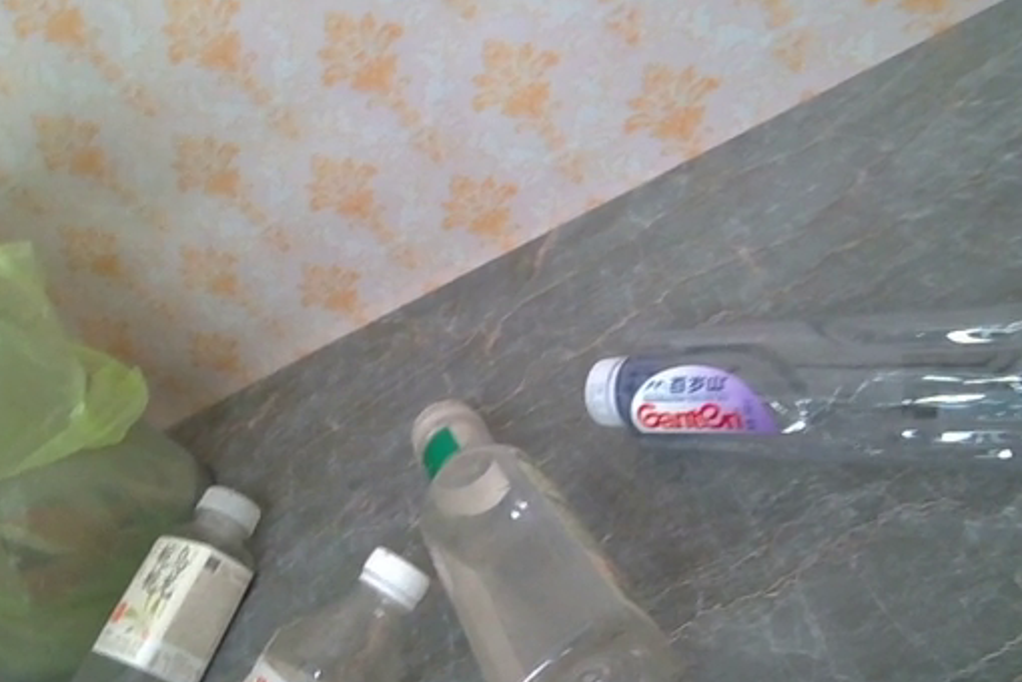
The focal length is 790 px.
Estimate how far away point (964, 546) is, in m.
0.270
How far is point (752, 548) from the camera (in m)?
0.318
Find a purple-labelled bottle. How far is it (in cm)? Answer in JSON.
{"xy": [932, 384], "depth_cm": 26.1}
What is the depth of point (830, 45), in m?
0.436
